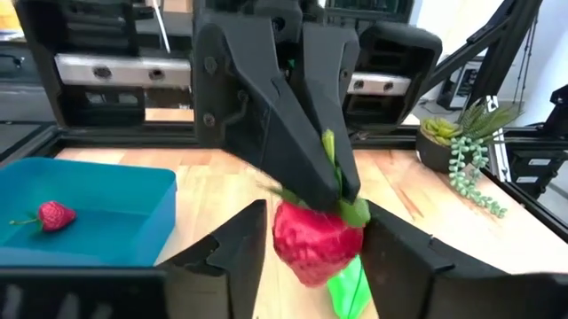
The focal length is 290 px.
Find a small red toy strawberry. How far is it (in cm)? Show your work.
Location: (56, 216)
Edge pixels: (38, 209), (50, 232)
Size in pixels = √((50 − 38)² + (232 − 209)²) = 26 px
Real size ≈ 2.8 cm
Depth = focal length × real size / size in pixels = 290 × 2.8 / 26 = 31.2 cm
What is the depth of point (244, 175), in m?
0.441
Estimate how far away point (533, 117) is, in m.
2.861
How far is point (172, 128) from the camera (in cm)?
53.0
